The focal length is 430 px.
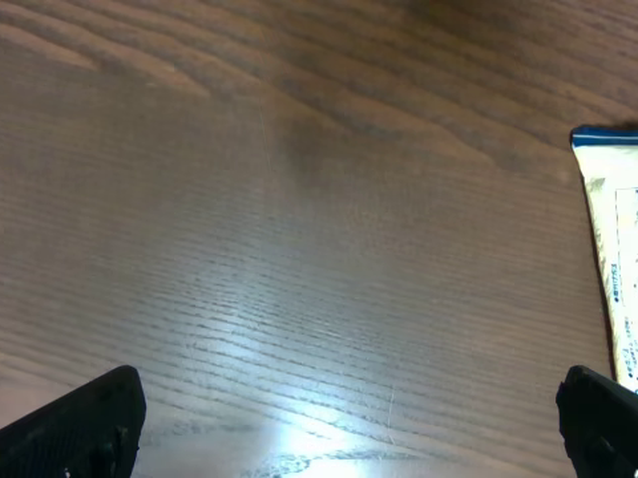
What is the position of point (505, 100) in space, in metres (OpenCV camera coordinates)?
(0.104, -0.077, 0.233)

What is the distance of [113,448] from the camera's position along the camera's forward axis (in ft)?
0.286

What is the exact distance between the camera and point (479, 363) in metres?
0.252

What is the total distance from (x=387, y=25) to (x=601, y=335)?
220mm

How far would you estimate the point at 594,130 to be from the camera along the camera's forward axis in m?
0.233

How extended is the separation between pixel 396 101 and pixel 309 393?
0.577 feet

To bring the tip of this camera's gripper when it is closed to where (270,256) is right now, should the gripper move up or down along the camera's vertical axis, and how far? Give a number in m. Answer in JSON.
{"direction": "up", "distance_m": 0.024}

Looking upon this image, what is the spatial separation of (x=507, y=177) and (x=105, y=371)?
0.257m

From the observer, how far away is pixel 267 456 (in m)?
0.263

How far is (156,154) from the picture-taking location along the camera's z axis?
24.2 centimetres

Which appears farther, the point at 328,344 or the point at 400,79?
the point at 328,344

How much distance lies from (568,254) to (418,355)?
4.18 inches

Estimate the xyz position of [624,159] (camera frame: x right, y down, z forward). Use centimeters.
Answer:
(17.4, -4.5, 23.4)

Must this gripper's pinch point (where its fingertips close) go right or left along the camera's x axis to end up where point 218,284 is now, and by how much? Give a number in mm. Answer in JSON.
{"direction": "left", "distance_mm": 62}

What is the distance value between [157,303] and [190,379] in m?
0.049

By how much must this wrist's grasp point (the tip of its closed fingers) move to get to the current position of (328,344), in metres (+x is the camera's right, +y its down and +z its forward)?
(0.001, 0.028, 0.158)

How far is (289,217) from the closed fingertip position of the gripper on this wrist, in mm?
158

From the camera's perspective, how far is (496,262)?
0.244 m

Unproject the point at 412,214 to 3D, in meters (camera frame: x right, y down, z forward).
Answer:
(0.053, -0.014, 0.242)

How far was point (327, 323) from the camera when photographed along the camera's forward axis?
251 millimetres

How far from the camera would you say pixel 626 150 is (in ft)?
0.764

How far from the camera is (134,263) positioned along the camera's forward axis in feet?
0.820
